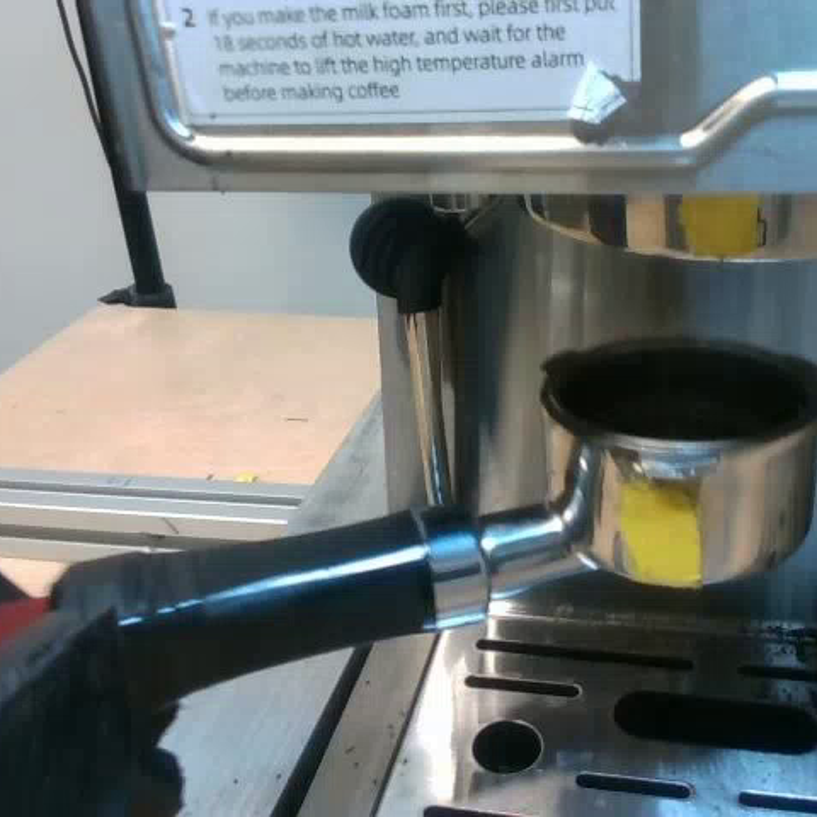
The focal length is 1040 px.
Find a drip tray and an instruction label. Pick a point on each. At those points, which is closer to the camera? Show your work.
Drip tray: at (542, 719), depth ≈ 29.4 cm
Instruction label: at (325, 60), depth ≈ 15.1 cm
Compare the depths: 15.1 < 29.4
Answer: instruction label
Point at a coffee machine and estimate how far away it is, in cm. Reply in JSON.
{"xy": [809, 179], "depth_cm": 14.8}
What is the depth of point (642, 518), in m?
0.213
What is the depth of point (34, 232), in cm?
105.2
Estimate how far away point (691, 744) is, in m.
0.284
